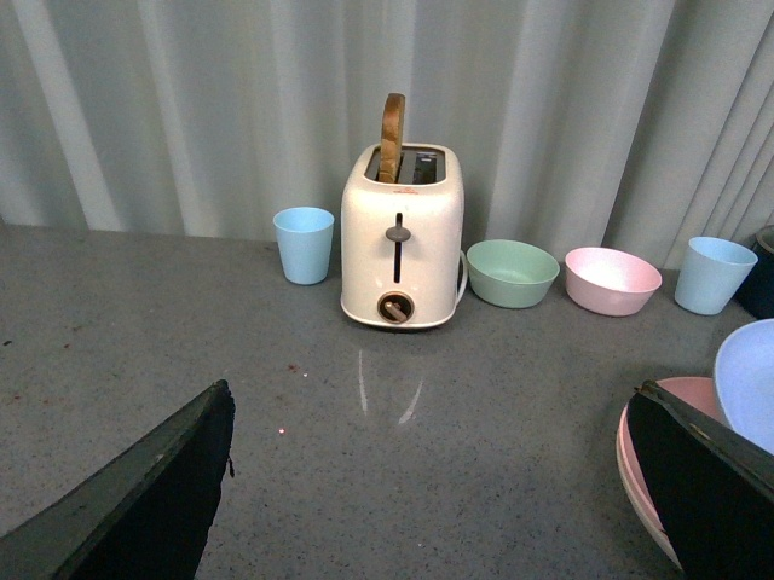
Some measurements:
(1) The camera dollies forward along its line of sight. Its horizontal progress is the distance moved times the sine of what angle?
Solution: 60 degrees
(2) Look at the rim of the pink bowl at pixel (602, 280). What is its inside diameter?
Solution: 0.116 metres
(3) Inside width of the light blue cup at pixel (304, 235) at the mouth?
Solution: 0.083 metres
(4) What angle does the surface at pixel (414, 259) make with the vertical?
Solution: 0 degrees
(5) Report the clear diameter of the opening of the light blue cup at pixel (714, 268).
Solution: 0.076 metres
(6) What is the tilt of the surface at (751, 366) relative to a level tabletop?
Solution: 50 degrees
